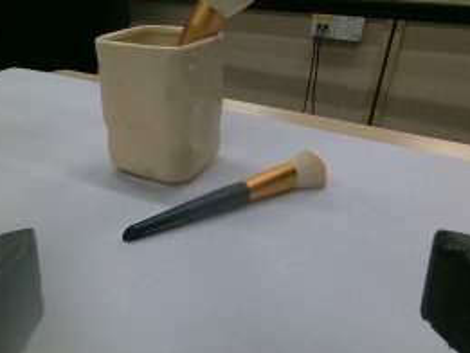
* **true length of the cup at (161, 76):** 13.6 centimeters
